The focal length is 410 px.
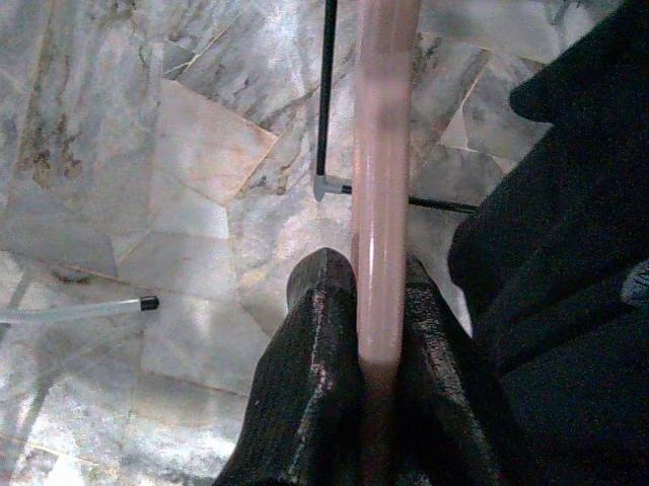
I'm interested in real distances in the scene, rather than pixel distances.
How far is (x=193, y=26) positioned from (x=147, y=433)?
916 mm

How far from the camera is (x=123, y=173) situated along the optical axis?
0.88m

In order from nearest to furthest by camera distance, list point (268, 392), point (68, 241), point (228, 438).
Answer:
point (268, 392), point (228, 438), point (68, 241)

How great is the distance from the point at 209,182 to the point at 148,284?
0.24 m

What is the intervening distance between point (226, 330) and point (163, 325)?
12.1cm

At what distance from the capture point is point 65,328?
2.556ft

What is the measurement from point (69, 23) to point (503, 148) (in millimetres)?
1083

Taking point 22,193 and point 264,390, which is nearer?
point 264,390

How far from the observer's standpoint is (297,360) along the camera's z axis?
0.197ft

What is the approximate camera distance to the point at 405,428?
0.200ft

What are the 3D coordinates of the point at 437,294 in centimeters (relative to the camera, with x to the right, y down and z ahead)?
(2.0, 1.0, 7.3)

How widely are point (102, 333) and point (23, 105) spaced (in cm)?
57.5

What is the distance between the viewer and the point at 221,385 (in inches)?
29.27

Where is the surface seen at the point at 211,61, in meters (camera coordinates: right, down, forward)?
(-0.270, -0.423, 0.976)

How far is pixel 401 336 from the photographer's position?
0.06 m

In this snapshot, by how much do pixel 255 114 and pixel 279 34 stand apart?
239mm

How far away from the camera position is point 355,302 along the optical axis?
71mm

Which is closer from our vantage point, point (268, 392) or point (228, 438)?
point (268, 392)

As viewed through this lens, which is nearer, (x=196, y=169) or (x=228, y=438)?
(x=228, y=438)

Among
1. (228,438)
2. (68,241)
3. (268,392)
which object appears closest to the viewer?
(268,392)

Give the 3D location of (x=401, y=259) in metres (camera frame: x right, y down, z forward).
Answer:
(0.011, 0.003, 0.061)

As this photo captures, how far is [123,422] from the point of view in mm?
727

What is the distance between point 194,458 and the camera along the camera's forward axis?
27.87 inches
